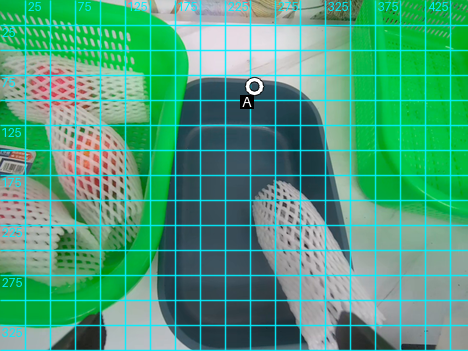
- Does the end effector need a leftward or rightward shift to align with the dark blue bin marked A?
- Right
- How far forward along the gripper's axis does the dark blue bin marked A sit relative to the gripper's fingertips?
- Around 22.1 cm
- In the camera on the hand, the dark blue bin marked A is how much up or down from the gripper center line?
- 6.2 cm up
